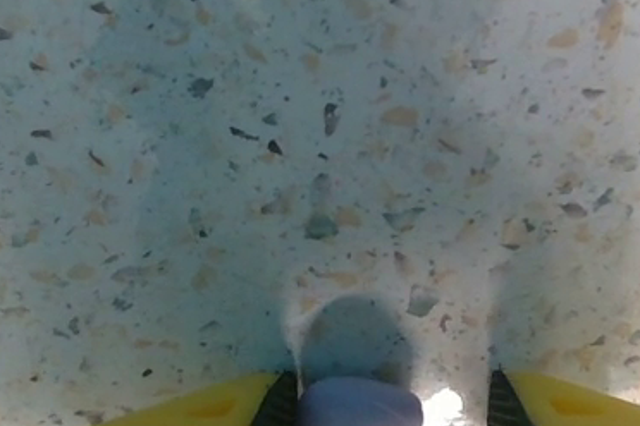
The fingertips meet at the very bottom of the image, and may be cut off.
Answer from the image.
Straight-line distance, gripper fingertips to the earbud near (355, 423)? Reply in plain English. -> Close to 11 mm.
